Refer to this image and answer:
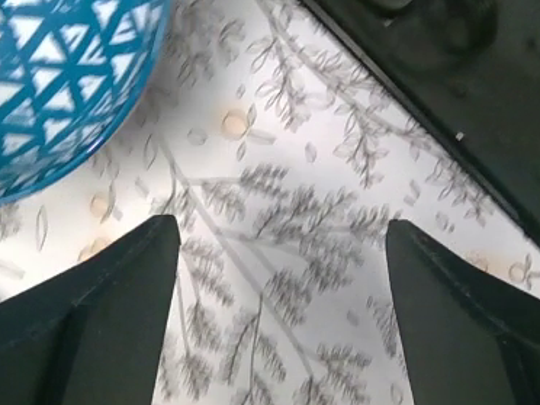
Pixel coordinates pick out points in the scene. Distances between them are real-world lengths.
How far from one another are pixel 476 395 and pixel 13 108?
0.167 meters

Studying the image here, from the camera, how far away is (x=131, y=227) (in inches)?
7.93

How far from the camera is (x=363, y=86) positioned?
0.194m

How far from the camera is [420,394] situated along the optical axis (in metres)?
0.117

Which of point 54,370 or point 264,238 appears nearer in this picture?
point 54,370

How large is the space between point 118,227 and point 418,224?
0.342 feet

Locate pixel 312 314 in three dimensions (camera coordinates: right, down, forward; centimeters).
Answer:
(1.5, 3.8, 19.7)

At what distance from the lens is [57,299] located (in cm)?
9.3

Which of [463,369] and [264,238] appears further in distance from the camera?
[264,238]

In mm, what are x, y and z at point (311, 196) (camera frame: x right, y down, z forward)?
(14, -2, 196)

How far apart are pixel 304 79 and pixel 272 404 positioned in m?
0.112

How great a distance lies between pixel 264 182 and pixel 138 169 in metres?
0.045

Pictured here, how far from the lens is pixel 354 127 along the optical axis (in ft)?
0.638

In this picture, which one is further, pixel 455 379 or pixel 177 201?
pixel 177 201

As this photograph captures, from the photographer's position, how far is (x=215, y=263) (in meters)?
0.199

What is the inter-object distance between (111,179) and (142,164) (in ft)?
0.041

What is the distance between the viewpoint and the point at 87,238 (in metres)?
0.203

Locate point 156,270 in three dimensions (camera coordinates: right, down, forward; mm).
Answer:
(-26, 15, 131)

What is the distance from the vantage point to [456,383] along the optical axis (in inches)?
3.61

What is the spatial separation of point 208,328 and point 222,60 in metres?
0.093

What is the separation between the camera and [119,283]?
10.3cm
